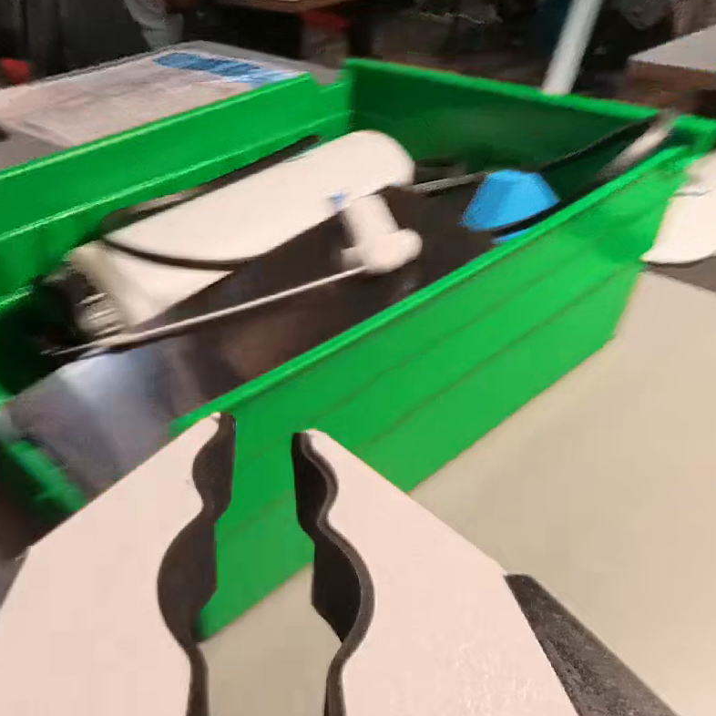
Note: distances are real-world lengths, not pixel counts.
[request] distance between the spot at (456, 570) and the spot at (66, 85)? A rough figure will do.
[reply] 89 cm
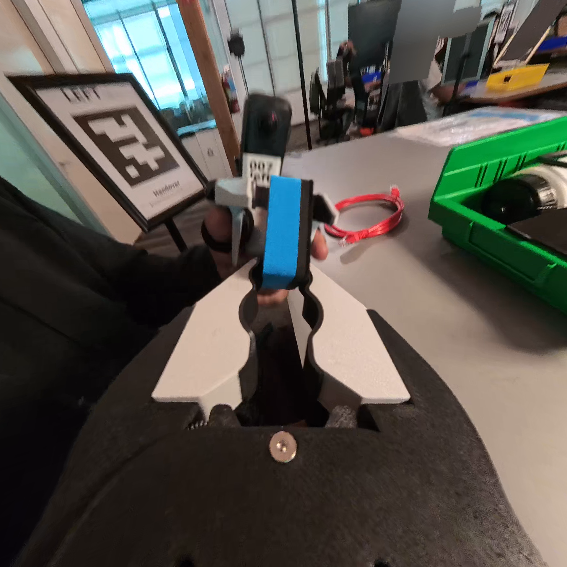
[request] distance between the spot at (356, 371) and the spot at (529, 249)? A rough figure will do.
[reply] 22 cm
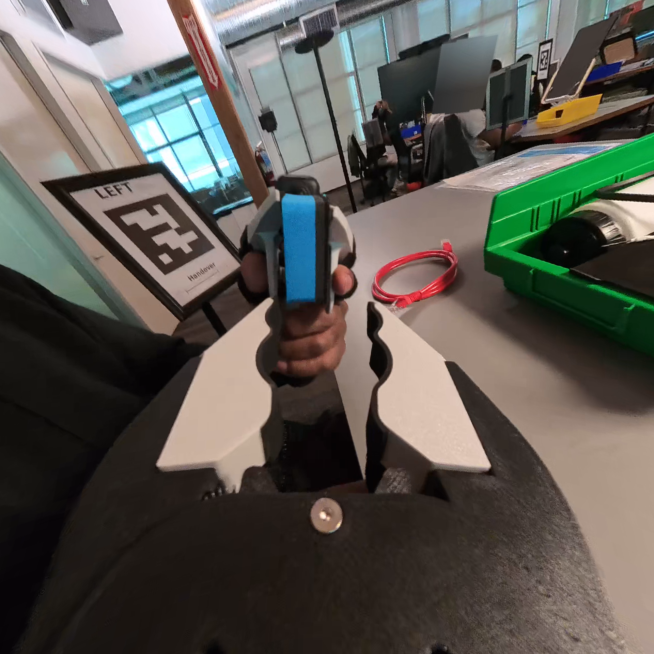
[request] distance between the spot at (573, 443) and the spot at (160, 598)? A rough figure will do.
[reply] 22 cm
